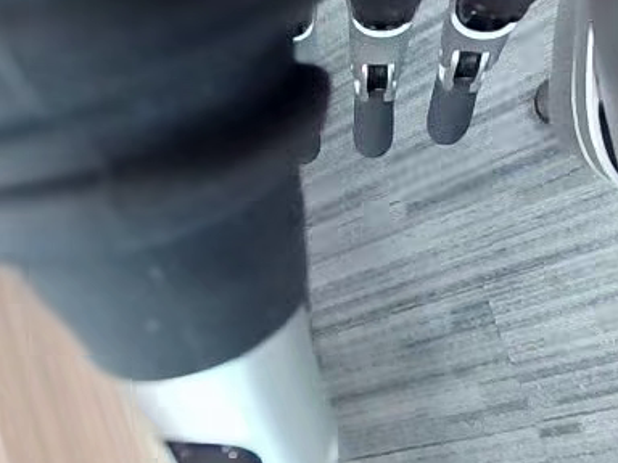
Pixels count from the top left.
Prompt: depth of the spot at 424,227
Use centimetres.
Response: 61.9 centimetres.

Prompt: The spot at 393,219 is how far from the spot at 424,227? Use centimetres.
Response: 4.2 centimetres.

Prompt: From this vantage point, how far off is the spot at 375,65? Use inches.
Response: 6.1 inches.

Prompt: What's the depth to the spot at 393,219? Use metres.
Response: 0.637 metres.

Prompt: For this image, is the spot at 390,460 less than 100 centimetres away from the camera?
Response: Yes.

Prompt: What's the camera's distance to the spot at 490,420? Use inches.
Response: 23.5 inches.

